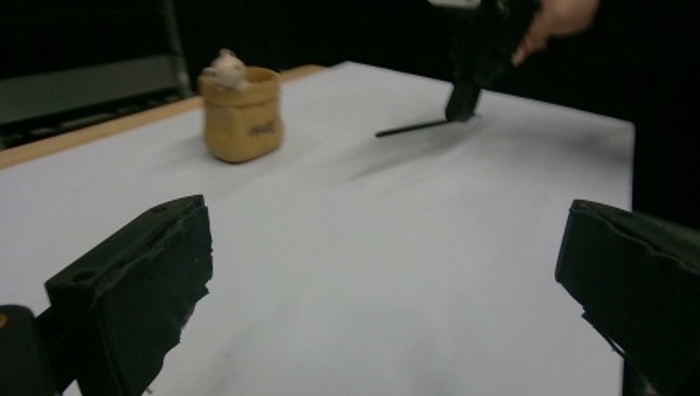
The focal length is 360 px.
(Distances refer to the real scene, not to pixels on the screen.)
Input: The spot at x=231, y=329 to the spot at x=441, y=104, how far? A rough figure will do.
Output: 458mm
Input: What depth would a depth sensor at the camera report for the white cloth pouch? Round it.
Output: No white cloth pouch in view, so I can't say.
Input: Locate the pouch and estimate the distance from the camera (mm).
Output: x=241, y=116, 342mm
Input: Now determine: the spot at x=192, y=322 or the spot at x=524, y=32, which is farther from the camera?
Output: the spot at x=524, y=32
